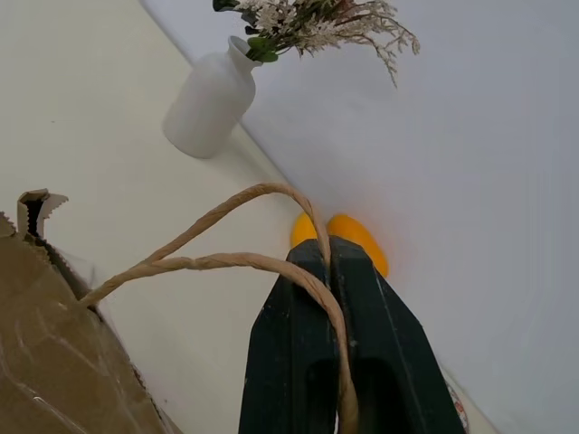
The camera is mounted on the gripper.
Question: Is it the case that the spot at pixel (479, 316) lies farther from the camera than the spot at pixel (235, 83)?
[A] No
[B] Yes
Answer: [B]

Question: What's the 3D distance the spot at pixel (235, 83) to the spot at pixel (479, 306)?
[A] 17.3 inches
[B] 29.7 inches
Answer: [A]

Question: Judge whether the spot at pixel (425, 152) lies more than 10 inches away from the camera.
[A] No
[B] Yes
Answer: [B]

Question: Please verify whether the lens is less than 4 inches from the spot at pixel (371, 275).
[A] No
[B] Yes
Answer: [B]

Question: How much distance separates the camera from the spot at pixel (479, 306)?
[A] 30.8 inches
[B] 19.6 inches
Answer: [B]

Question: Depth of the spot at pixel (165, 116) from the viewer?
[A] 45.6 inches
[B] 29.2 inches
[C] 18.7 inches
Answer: [C]

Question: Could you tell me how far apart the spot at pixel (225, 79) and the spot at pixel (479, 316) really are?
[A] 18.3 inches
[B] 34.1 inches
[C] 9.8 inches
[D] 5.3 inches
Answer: [A]

